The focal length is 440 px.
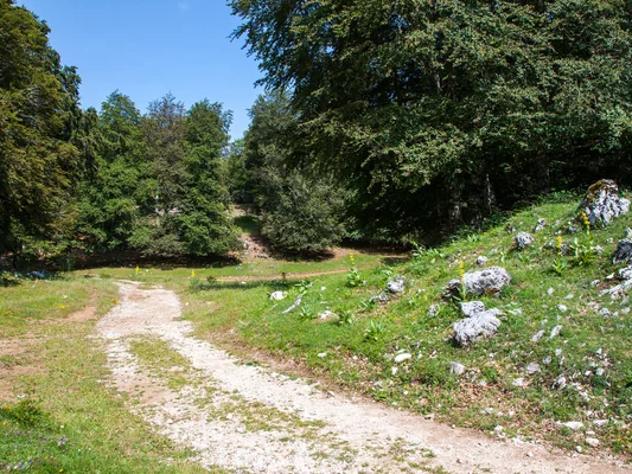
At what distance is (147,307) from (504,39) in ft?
55.4

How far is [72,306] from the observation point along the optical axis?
657 inches

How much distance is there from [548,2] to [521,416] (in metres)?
14.6

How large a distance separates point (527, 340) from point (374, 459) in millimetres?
3220

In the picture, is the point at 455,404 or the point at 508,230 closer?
the point at 455,404

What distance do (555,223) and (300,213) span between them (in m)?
36.8

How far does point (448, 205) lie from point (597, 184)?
7161mm

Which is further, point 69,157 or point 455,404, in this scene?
point 69,157

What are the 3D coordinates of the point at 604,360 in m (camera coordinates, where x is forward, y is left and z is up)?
(5.81, -3.78, -1.62)

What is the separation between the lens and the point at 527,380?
241 inches

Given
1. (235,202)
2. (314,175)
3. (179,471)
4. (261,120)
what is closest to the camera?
(179,471)

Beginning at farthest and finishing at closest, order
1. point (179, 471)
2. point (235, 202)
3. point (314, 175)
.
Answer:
1. point (235, 202)
2. point (314, 175)
3. point (179, 471)

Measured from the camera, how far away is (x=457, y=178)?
14998 millimetres

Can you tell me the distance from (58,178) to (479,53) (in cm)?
1933

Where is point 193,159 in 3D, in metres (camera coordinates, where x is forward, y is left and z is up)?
(43.10, 12.03, 7.65)

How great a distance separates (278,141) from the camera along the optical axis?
1764cm

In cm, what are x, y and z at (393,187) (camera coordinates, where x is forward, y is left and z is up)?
(1643, -287, 184)

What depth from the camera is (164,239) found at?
40764mm

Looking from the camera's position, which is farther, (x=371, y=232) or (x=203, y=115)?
(x=203, y=115)

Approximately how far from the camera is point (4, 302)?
580 inches

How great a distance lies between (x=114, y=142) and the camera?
4440 cm

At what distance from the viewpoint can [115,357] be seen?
33.9ft

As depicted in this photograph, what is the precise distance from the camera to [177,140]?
168 feet
